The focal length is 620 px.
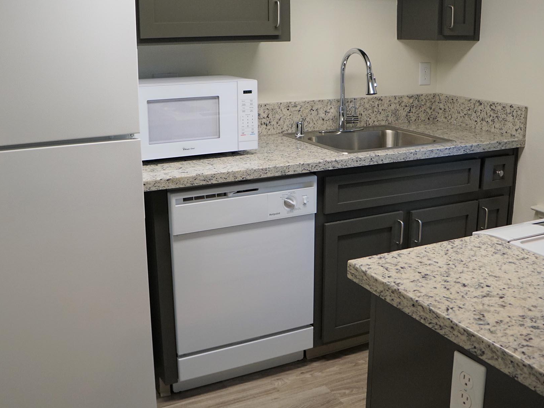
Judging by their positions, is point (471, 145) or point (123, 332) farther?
point (471, 145)

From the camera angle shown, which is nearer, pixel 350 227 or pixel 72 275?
pixel 72 275

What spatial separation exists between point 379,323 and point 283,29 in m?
1.57

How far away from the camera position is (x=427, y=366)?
122 centimetres

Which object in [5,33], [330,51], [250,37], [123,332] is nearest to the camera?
[5,33]

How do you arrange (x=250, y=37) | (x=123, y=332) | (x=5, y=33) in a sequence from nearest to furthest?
1. (x=5, y=33)
2. (x=123, y=332)
3. (x=250, y=37)

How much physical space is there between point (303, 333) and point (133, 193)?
101 centimetres

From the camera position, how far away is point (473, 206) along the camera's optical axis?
2.85 m

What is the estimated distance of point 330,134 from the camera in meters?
3.02

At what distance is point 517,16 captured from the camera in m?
2.86

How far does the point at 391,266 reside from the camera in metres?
1.31

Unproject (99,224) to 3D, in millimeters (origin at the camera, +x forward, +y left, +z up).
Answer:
(1965, 546, -65)

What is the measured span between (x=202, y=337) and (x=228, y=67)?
1.21 m

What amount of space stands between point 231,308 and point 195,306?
15 centimetres

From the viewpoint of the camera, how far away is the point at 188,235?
2260 millimetres

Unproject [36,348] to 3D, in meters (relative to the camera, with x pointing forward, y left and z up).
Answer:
(1.98, 0.75, -0.46)

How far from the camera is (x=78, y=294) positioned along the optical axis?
199cm

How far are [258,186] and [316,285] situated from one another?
53cm

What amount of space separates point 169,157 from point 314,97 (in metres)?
1.01

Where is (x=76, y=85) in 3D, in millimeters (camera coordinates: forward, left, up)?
(1834, 578, 350)

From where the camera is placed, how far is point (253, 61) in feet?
9.42

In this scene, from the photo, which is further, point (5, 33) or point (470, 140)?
point (470, 140)

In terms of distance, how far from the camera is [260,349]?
98.9 inches
